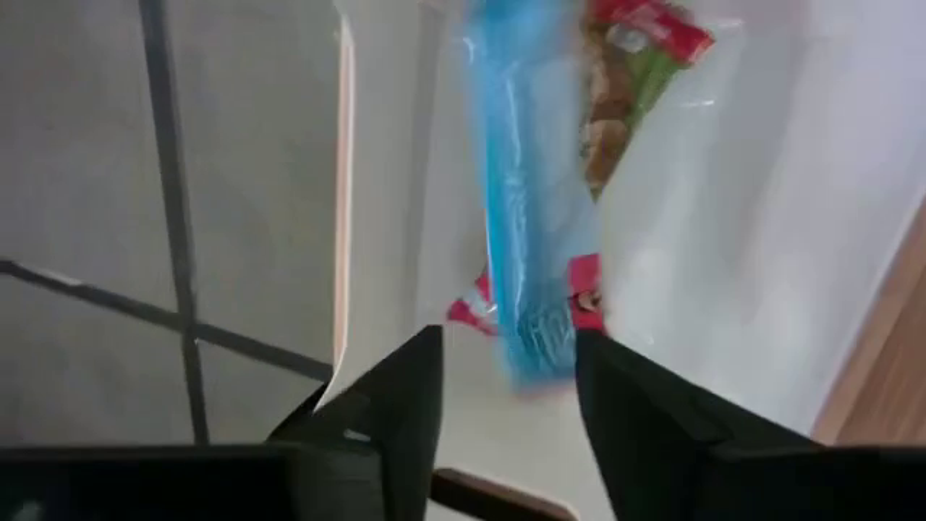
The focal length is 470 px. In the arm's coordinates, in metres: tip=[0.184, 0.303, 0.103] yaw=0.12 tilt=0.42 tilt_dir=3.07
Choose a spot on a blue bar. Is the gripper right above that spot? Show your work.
Blue bar: at (518, 217)
Where the gripper would land: (551, 295)
Offset right in the picture ≈ -0.010 m
Offset up in the picture ≈ 0.024 m
Picture right, in the arm's axes = (cos(yaw), sin(yaw)) = (cos(0.12), sin(0.12)) = (0.993, 0.120)
Picture up, in the arm's axes = (-sin(yaw), cos(yaw)) = (-0.120, 0.993)
Move = offset right × picture right + offset up × picture up = -0.010 × (0.993, 0.120) + 0.024 × (-0.120, 0.993) = (-0.013, 0.023) m
New position = tip + move = (0.184, 0.303) + (-0.013, 0.023) = (0.171, 0.326) m
Length of the move = √((-0.013)² + 0.023²) = 0.026 m
Lined up (within 0.02 m)? 0.026 ≥ 0.02, so no
